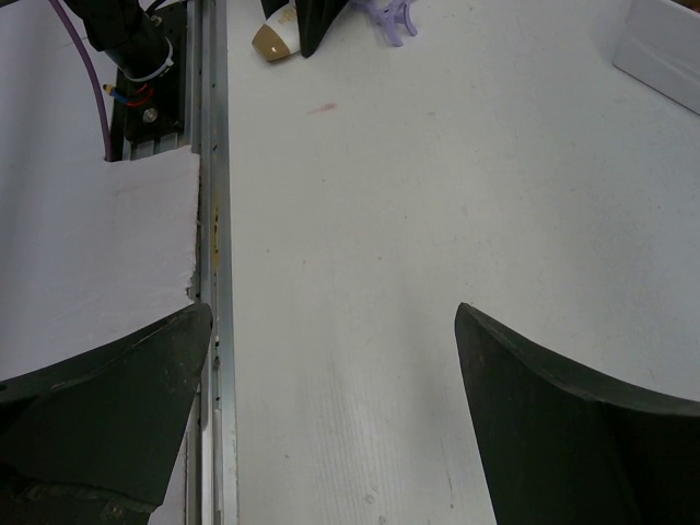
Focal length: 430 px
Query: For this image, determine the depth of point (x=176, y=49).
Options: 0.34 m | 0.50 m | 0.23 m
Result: 0.50 m
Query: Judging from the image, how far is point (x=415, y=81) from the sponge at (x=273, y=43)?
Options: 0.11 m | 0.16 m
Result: 0.16 m
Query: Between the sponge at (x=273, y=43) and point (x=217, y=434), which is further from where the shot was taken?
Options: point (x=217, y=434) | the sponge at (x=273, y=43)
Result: the sponge at (x=273, y=43)
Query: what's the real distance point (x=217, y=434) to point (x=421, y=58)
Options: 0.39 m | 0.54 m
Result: 0.39 m
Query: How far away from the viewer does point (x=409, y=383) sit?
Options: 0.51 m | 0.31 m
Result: 0.31 m
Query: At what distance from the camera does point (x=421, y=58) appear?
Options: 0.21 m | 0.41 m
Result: 0.41 m
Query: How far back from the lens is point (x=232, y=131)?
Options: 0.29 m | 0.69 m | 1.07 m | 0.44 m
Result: 0.44 m
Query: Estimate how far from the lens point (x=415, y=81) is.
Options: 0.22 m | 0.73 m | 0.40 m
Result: 0.40 m
